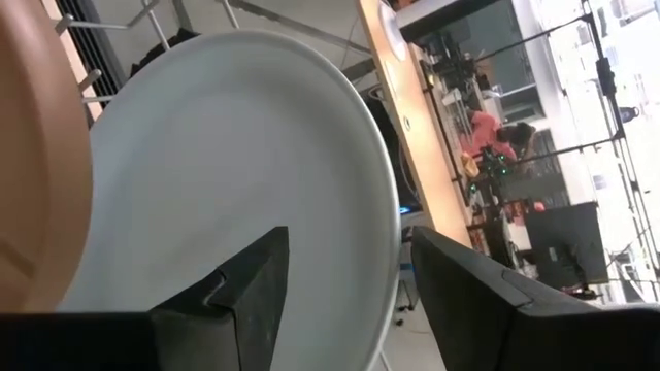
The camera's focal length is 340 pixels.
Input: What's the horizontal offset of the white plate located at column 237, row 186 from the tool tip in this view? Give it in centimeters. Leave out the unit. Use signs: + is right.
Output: -5.2
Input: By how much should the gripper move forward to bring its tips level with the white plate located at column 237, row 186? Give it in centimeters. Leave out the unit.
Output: 4.8
